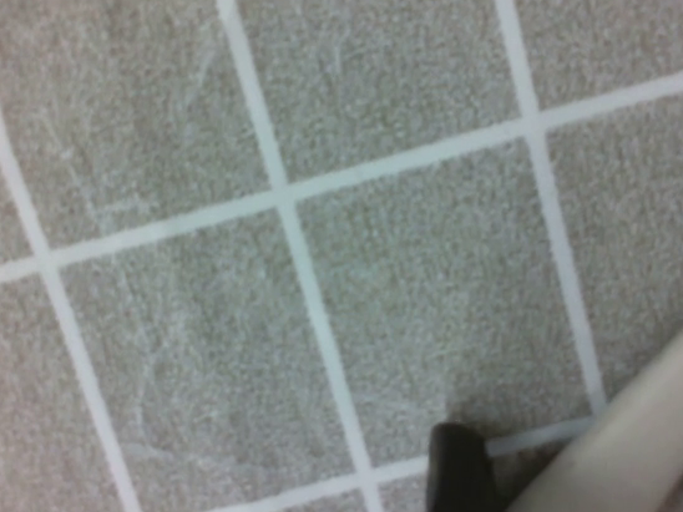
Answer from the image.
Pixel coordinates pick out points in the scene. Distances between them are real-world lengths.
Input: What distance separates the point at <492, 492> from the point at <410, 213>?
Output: 4.3 cm
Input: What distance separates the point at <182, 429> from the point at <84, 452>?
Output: 1.7 cm
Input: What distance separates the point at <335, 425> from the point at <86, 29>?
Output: 7.2 cm
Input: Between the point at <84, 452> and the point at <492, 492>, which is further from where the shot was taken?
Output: the point at <84, 452>
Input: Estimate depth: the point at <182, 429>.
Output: 12.1 cm
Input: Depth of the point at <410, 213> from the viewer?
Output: 11.7 cm
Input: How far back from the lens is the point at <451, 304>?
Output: 11.9 cm
